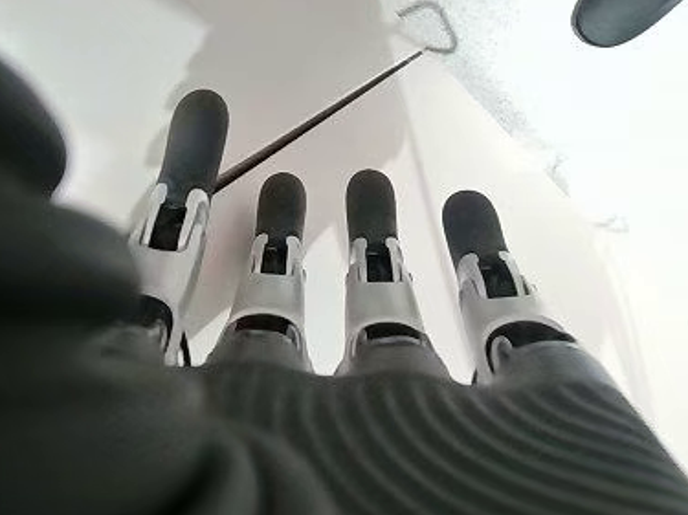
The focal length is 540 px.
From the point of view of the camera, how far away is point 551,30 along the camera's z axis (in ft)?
1.61

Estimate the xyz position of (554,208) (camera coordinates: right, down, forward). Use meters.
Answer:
(0.159, -0.039, 0.433)

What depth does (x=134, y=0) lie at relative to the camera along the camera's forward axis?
0.18m

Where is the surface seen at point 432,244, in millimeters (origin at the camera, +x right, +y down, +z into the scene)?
(38, -6, 242)

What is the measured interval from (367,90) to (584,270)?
0.658ft

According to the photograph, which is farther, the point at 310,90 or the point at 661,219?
the point at 661,219

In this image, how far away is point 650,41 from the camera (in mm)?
478

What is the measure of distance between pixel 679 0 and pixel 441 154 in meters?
0.28

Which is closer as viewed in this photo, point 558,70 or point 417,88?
point 417,88

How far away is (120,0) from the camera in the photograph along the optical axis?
0.571ft

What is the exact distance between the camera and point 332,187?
0.21 meters

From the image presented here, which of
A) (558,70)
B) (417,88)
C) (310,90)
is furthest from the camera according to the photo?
(558,70)

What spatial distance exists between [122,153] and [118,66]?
0.04 metres

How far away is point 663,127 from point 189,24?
0.46 metres

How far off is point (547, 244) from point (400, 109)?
132 mm

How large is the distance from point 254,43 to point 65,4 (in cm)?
9.3

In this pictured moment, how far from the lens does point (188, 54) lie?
0.612 feet

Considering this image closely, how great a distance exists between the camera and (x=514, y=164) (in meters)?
0.43

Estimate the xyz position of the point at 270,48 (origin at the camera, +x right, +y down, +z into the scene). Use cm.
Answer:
(-3.3, -9.5, 23.8)

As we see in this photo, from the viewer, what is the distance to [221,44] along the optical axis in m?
0.21

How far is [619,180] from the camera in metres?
0.53

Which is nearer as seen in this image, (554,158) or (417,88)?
(417,88)

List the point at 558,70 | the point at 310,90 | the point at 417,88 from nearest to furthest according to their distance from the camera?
the point at 310,90 < the point at 417,88 < the point at 558,70
